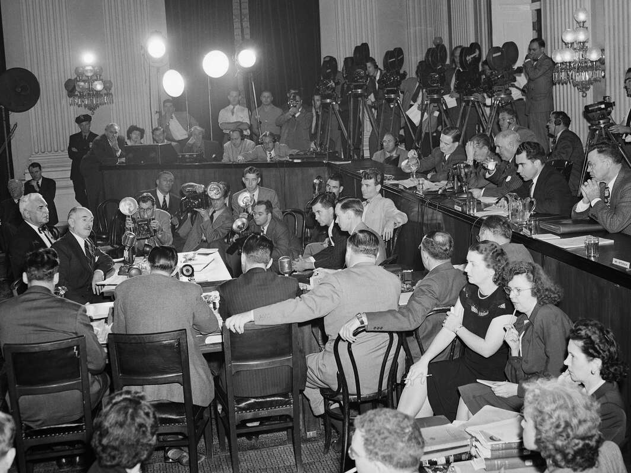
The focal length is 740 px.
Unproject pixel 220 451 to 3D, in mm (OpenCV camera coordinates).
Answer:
(-519, 1179, 4064)

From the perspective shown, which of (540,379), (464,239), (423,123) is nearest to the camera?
(540,379)

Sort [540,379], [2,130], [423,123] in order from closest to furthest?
1. [540,379]
2. [423,123]
3. [2,130]

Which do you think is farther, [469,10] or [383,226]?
[469,10]

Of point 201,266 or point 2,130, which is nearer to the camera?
point 201,266

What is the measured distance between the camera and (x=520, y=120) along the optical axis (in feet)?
29.9

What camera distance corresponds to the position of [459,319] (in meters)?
3.57

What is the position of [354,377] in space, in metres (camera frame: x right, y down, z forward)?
(0.19, 0.68, 3.57)

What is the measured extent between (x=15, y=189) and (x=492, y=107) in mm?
5318

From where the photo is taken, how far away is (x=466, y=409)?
331cm

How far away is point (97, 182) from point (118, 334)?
7130 mm

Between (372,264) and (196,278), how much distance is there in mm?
1685

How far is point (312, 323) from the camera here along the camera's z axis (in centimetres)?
427

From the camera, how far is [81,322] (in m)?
3.45

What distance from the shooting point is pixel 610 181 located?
14.4 feet

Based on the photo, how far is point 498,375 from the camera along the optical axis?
3492 millimetres

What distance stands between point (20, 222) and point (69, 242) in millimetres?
3106

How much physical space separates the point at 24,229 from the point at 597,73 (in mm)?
5864

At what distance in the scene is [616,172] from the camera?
4378 mm

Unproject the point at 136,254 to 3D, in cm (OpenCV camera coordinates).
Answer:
(-137, 14, 571)

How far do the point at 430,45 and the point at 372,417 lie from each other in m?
11.0

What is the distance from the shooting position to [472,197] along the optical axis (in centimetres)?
546

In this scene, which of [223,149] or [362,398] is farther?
[223,149]
